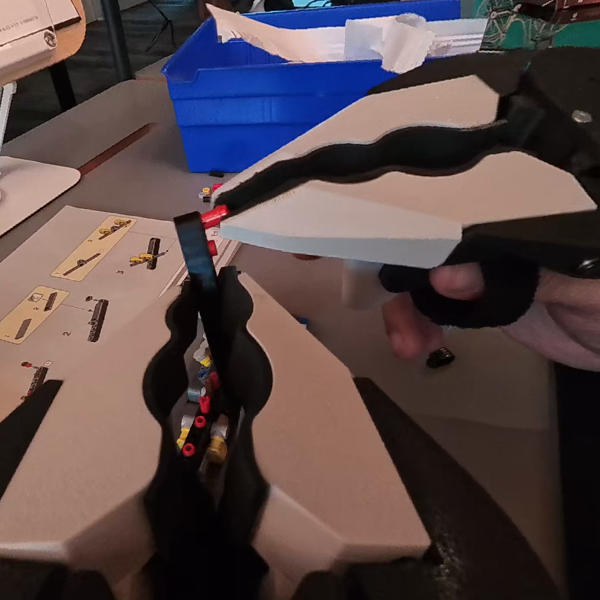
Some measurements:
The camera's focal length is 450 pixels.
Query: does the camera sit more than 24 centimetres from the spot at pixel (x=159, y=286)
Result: Yes
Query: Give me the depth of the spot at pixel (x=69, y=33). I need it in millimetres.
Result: 412 millimetres
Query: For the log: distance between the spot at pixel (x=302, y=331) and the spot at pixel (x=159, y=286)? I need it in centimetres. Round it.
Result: 25 centimetres
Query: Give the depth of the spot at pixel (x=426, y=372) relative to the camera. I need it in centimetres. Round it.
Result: 29 centimetres
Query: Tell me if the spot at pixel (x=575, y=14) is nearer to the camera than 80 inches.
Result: Yes
